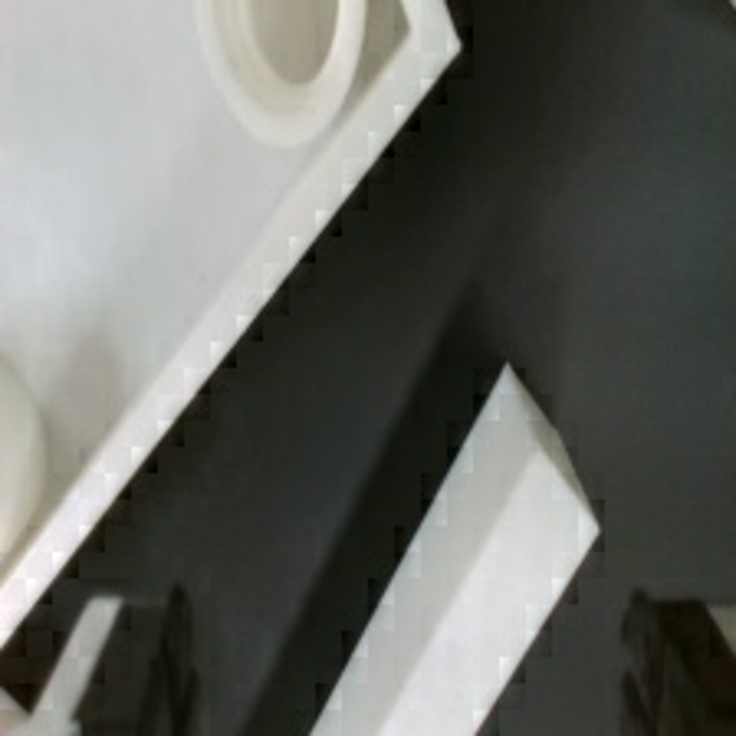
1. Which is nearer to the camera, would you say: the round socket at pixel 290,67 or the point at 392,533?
the round socket at pixel 290,67
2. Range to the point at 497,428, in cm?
13.9 centimetres
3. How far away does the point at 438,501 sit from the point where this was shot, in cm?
15.1 centimetres
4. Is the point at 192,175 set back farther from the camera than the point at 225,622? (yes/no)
no
